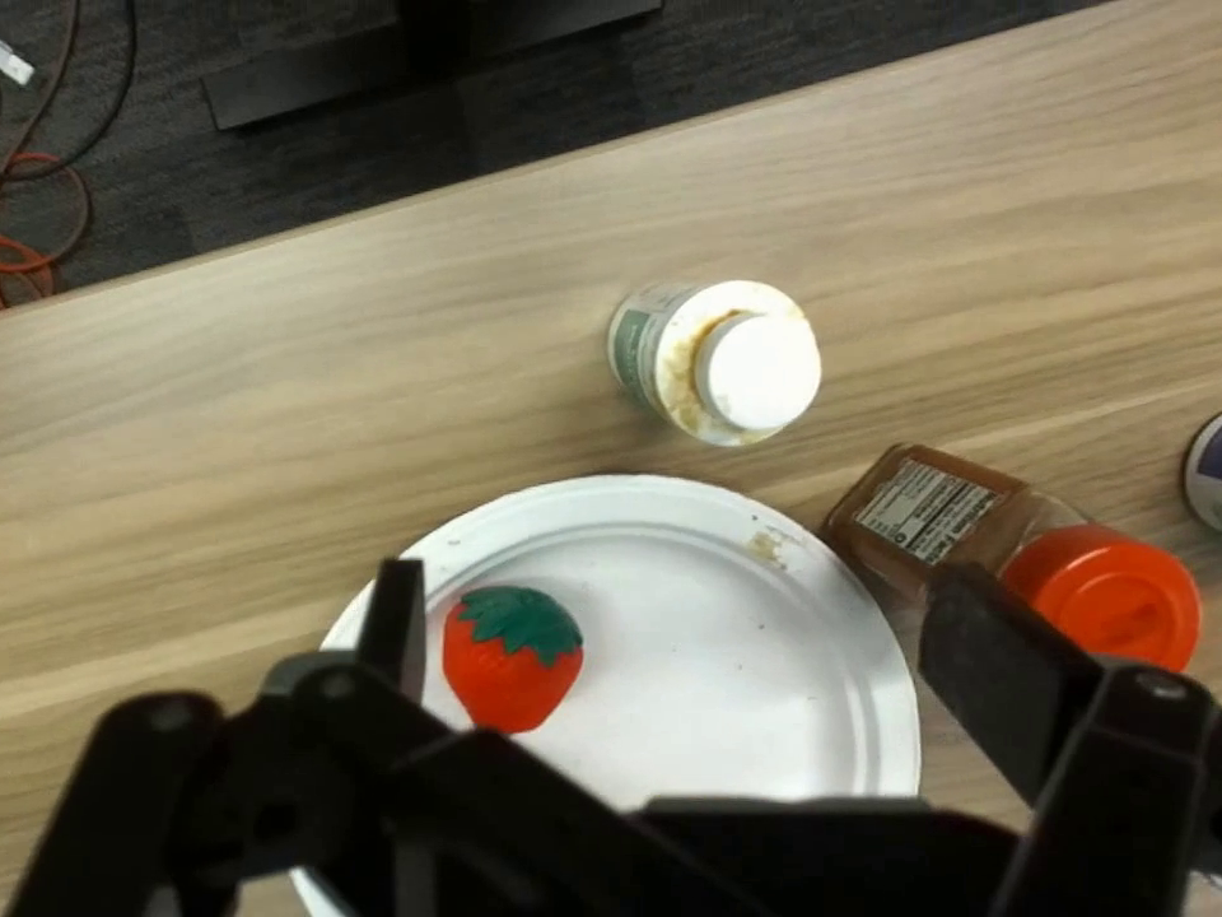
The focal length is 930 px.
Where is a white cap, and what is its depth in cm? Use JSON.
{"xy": [760, 352], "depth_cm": 21.4}
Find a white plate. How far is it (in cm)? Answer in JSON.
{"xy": [744, 696], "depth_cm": 33.2}
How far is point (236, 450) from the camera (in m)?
0.309
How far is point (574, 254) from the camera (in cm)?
30.2
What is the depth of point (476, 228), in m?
0.299
